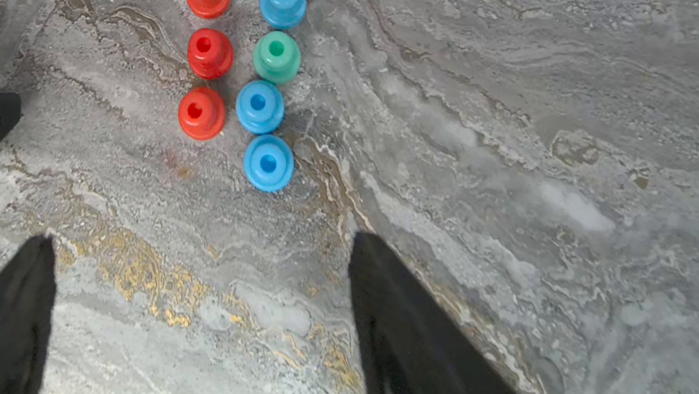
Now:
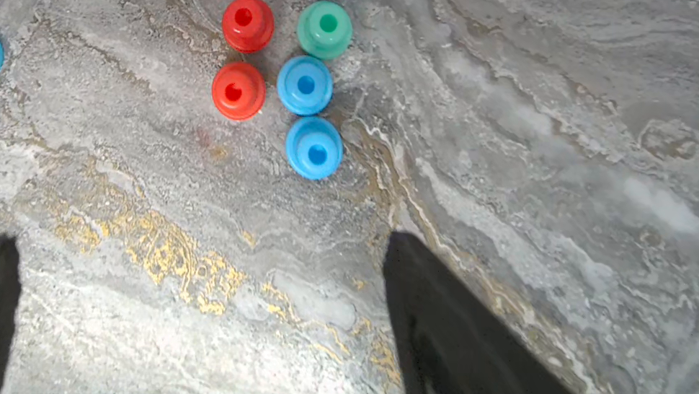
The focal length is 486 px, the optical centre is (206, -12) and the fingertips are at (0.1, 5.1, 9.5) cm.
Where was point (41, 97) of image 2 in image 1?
[23, 125]
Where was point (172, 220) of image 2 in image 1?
[142, 237]
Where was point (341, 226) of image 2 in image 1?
[295, 237]
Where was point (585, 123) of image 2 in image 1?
[504, 135]
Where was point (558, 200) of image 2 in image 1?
[485, 205]
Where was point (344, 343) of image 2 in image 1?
[301, 348]
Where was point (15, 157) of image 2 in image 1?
out of view
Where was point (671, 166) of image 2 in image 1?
[579, 171]
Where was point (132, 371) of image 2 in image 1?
[102, 386]
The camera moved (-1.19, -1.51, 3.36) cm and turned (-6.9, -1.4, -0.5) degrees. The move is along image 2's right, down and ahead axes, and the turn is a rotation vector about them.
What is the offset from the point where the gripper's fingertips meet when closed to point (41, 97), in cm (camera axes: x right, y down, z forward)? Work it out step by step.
Match in image 1: (23, 125)
Lens distortion: small
Corrected for the turn = (23, 125) rotated by (6.9, 1.4, 0.5) degrees = (40, 61)
Shift in y = 61 - 97 = -36 px
Pixels from centre = 61 - (-12) = 73 px
Depth = (focal length · move down - pixels from centre · move ahead) / shift = (486 · (-1.51) - 73 · 3.36) / (-36) = (-733.86 - 245.28) / (-36) = -979.14 / (-36) = 27.2 cm
Right of the camera ≈ -9.2 cm
Down from the camera ≈ 5.7 cm
From the fingertips = (right, down, depth) - fingertips = (-9.2, 5.7, 27.2) - (0.1, 5.1, 9.5) = (-9.3, 0.6, 17.7) cm
Between the fingers? no
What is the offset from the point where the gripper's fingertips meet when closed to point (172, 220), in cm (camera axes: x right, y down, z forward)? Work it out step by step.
Match in image 1: (142, 237)
Lens distortion: small
Corrected for the turn = (142, 237) rotated by (6.9, 1.4, 0.5) degrees = (155, 166)
Shift in y = 166 - 220 = -54 px
Pixels from centre = 166 - (-12) = 178 px
Depth = (focal length · move down - pixels from centre · move ahead) / shift = (486 · (-1.51) - 178 · 3.36) / (-54) = (-733.86 - 598.08) / (-54) = -1331.94 / (-54) = 24.7 cm
Right of the camera ≈ -1.7 cm
Down from the camera ≈ 11.0 cm
From the fingertips = (right, down, depth) - fingertips = (-1.7, 11.0, 24.7) - (0.1, 5.1, 9.5) = (-1.8, 5.9, 15.2) cm
Between the fingers? no
